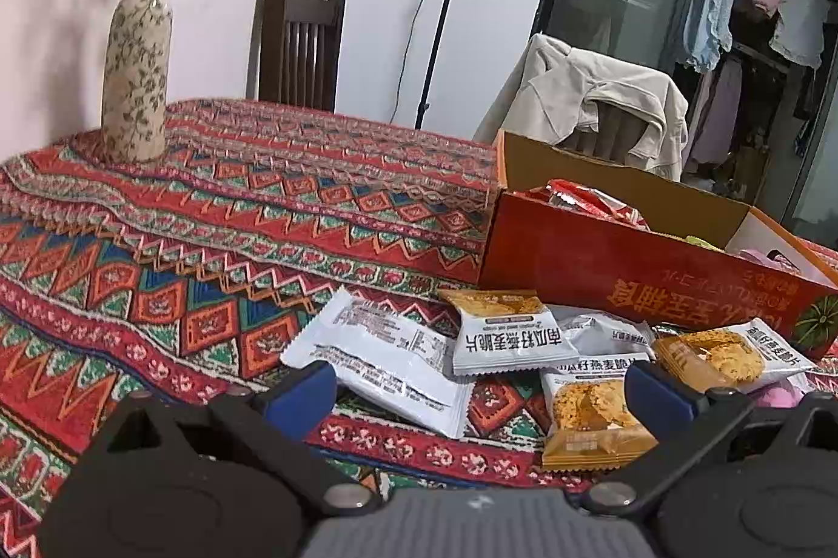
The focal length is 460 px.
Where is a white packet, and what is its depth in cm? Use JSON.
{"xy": [388, 358], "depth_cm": 20.1}
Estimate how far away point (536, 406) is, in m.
0.21
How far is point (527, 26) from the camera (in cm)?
177.0
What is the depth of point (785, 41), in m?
2.31
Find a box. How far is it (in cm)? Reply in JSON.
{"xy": [574, 257], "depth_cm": 28.1}
